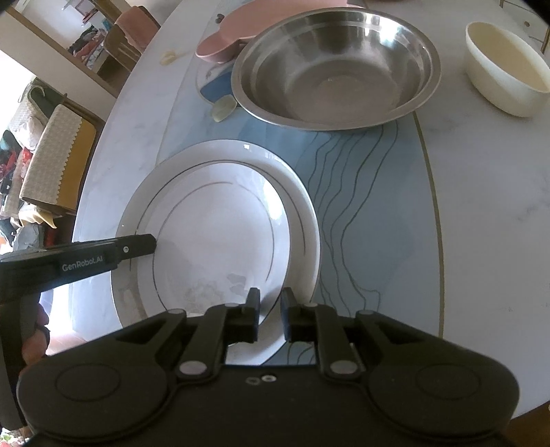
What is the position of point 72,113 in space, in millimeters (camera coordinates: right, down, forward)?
(-1430, -877, 1282)

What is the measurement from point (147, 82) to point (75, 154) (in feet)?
5.127

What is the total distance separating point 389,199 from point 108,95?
8.048 ft

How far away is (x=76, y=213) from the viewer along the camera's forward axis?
1.457 metres

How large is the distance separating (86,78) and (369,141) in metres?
2.356

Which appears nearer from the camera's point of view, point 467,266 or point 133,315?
point 467,266

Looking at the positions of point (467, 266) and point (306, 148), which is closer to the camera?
point (467, 266)

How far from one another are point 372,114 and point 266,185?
13.1cm

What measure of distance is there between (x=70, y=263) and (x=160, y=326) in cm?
10.8

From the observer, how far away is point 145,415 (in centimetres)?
3.7

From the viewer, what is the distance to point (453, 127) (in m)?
0.176

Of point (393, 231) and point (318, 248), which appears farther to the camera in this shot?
point (393, 231)

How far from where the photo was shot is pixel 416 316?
0.158 metres

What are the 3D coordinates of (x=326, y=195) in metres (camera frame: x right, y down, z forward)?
(0.046, -0.032, 0.205)

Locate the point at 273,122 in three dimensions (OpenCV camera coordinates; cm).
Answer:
(0.2, -8.1, 17.4)

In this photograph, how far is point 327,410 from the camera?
42mm

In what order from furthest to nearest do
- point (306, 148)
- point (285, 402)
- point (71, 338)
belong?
point (71, 338) → point (306, 148) → point (285, 402)

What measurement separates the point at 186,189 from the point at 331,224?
122 mm

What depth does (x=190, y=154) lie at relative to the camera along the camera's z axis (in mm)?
202

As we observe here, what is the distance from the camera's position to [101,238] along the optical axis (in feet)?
0.973

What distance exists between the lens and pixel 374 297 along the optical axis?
0.172 metres

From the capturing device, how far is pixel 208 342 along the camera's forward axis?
69 mm

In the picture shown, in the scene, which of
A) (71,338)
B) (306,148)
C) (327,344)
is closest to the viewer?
(327,344)
